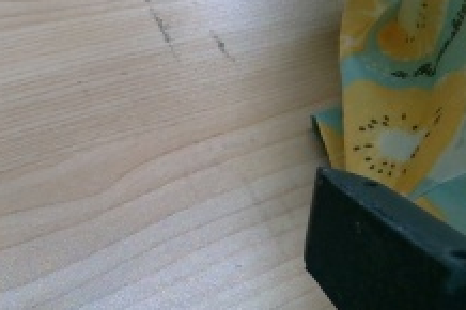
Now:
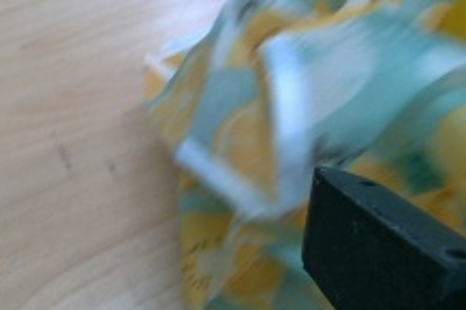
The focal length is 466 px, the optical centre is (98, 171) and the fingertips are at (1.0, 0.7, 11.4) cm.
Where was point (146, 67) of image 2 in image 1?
out of view
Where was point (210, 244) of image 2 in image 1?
[394, 122]
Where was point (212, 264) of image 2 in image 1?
[399, 145]
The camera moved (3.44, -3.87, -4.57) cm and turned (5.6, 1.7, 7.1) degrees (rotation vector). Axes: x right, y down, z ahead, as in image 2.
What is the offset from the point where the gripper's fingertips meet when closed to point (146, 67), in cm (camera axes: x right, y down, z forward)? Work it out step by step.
In image 1: out of view, so can't triangulate
Estimated depth ≈ 27.5 cm
Right of the camera = (x - centre x) × depth / focal length = (146 - 98) × 27.5 / 466 = 2.8 cm
Down from the camera = (y - centre y) × depth / focal length = (67 - 171) × 27.5 / 466 = -6.1 cm
From the fingertips = (right, down, depth) - fingertips = (2.8, -6.1, 27.5) - (1.0, 0.7, 11.4) = (1.8, -6.8, 16.1) cm
Between the fingers? no
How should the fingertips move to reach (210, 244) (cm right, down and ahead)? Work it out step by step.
In image 1: (394, 122)
Lens distortion: small
Corrected for the turn = (394, 122) rotated by (-5.6, -1.7, -7.1) degrees = (367, 134)
Shift in x = 367 - 210 = 157 px
Pixels from centre = 367 - 98 = 269 px
Depth = (focal length × move right - pixels from centre × move ahead) / shift = (466 × 3.44 - 269 × (-4.57)) / 157 = (1603.04 - (-1229.33)) / 157 = 2832.37 / 157 = 18.0 cm
Right of the camera = (x - centre x) × depth / focal length = (210 - 98) × 18.0 / 466 = 4.3 cm
Down from the camera = (y - centre y) × depth / focal length = (244 - 171) × 18.0 / 466 = 2.8 cm
From the fingertips = (right, down, depth) - fingertips = (4.3, 2.8, 18.0) - (1.0, 0.7, 11.4) = (3.3, 2.1, 6.6) cm
Between the fingers? no
